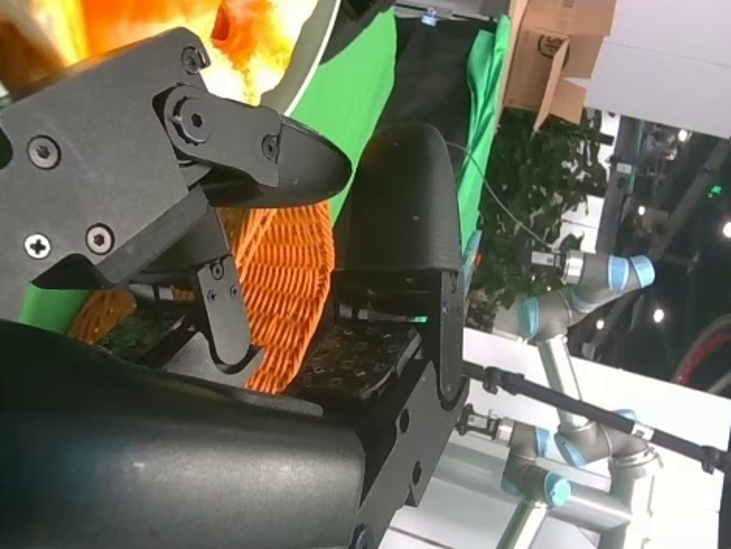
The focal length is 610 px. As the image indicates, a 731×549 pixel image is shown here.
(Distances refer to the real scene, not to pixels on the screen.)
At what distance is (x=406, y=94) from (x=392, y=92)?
29mm

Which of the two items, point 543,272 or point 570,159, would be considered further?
point 570,159

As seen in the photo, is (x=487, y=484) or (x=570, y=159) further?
(x=570, y=159)

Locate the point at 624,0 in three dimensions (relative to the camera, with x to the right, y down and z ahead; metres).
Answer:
(0.995, -1.052, 2.328)

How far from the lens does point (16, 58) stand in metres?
0.171

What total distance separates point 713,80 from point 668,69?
0.190 meters

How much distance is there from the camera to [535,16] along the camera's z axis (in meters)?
2.268

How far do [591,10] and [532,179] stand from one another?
2.191 meters

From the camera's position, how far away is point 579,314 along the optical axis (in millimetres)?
1656

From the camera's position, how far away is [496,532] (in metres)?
1.818

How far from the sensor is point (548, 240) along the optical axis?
441.2cm

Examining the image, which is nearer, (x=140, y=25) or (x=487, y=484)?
(x=140, y=25)

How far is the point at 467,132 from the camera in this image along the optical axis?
47.48 inches

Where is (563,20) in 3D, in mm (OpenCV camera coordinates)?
(733, -937, 2246)

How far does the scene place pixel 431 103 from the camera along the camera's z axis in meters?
1.236

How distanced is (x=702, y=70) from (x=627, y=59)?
0.300 m

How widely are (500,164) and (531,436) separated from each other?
3.140 m

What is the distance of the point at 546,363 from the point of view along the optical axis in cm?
171.5

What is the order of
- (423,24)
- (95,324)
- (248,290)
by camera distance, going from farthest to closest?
(423,24) > (248,290) > (95,324)

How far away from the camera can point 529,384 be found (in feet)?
3.171

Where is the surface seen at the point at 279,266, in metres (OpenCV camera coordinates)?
(-0.071, -0.006, 0.501)

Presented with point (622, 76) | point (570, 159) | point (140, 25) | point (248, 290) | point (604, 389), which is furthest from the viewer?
point (570, 159)

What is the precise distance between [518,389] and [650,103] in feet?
7.112
